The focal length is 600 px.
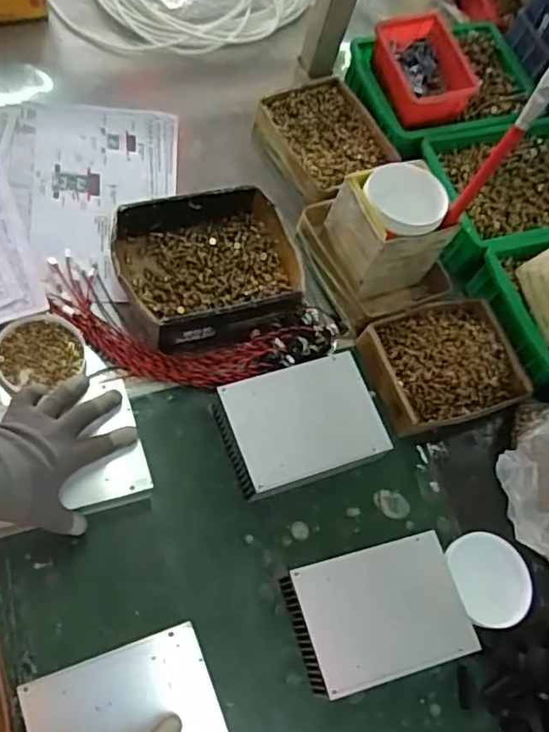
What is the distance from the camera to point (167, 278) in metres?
0.752

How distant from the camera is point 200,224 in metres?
0.789

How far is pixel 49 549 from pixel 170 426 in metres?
0.184

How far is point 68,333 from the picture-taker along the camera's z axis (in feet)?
2.265

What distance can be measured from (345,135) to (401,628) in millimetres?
646

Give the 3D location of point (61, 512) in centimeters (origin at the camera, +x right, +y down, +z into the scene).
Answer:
(-20.3, 14.0, 53.9)

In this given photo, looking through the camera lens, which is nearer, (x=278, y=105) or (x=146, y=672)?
(x=146, y=672)

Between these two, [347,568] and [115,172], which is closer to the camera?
[347,568]

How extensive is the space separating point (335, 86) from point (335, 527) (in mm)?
611

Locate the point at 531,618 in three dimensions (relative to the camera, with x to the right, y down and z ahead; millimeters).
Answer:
(262, 265, 633)

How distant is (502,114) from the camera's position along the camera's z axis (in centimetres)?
88.1

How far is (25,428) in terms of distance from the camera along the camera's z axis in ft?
1.757

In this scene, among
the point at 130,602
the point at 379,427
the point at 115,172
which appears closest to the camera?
the point at 130,602

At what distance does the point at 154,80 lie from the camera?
918 millimetres

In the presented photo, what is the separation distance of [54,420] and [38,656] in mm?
225

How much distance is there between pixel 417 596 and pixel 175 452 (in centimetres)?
28.7

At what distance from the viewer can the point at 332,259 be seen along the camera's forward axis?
78.7 cm

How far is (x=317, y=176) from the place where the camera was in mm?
835

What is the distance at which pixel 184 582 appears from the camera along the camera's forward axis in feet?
1.951

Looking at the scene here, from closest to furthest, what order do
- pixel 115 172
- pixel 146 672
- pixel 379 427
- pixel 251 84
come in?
pixel 146 672 → pixel 379 427 → pixel 115 172 → pixel 251 84

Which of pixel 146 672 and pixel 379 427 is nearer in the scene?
pixel 146 672

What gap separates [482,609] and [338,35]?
78.5 centimetres

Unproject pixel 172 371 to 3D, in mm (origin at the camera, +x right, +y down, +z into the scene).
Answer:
(-119, 9, 684)
